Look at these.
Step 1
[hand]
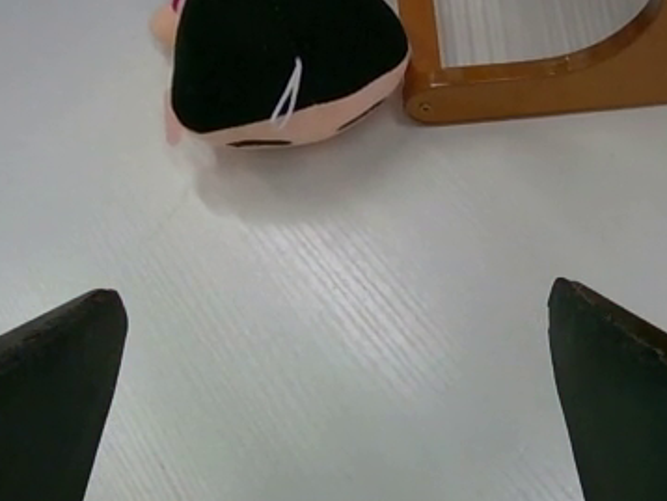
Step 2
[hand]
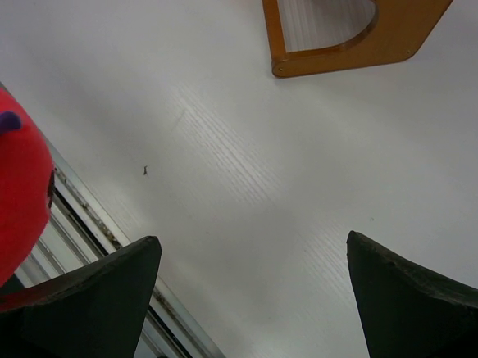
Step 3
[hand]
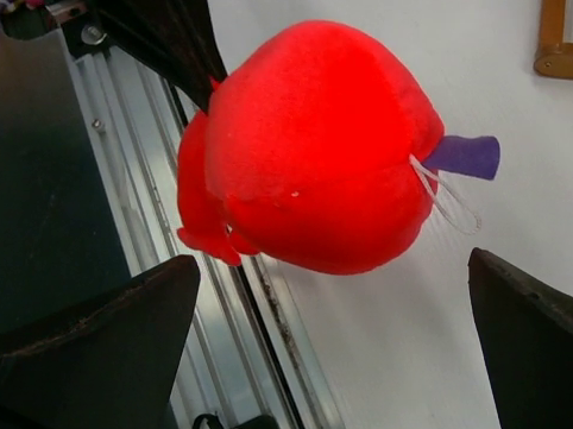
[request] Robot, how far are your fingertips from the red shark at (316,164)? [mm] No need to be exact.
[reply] 45 mm.
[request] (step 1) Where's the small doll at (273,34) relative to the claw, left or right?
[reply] Left.
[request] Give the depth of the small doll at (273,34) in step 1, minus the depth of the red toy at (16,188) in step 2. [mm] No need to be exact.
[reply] 198 mm.
